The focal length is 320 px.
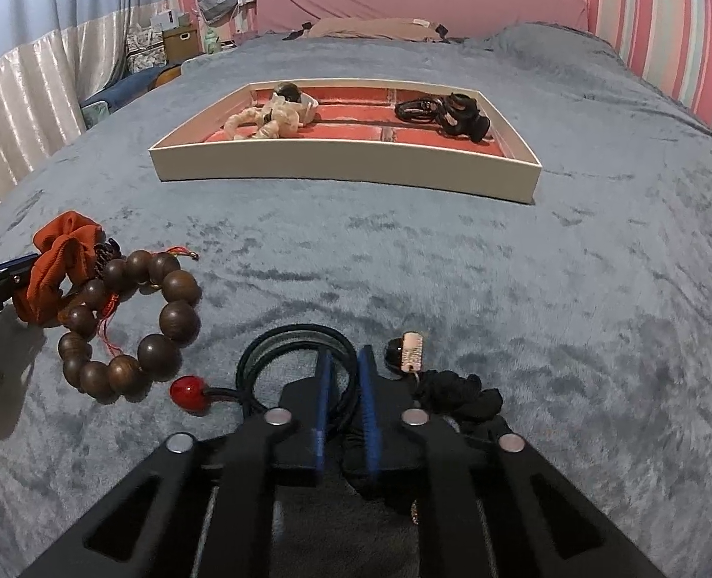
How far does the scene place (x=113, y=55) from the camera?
1.082 metres

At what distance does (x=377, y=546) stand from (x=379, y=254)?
0.473 ft

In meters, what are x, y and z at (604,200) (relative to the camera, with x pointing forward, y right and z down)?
(0.232, 0.248, -0.084)

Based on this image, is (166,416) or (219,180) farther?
(219,180)

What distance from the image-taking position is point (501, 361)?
5.31 inches

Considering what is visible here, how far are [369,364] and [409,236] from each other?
10.0 centimetres

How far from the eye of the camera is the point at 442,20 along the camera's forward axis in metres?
1.213

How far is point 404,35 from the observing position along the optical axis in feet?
3.689

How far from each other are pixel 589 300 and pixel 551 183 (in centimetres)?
14.6

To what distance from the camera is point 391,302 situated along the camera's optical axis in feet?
0.504

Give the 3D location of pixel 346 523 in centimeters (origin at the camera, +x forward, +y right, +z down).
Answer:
(9.2, -0.2, 8.6)

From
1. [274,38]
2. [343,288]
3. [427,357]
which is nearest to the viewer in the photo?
[427,357]

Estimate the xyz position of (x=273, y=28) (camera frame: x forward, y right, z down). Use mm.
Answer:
(1355, -472, -1550)

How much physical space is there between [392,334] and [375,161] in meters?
0.132

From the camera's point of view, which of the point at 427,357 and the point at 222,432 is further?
the point at 427,357

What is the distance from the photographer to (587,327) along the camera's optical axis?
0.473ft

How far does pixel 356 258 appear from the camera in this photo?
173mm

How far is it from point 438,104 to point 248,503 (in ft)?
1.325

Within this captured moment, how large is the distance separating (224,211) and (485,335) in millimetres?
184

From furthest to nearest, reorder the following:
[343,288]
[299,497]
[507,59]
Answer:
[507,59] → [343,288] → [299,497]

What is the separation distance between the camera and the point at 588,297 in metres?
0.158

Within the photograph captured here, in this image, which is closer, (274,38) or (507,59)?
(507,59)

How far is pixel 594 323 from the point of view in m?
0.145
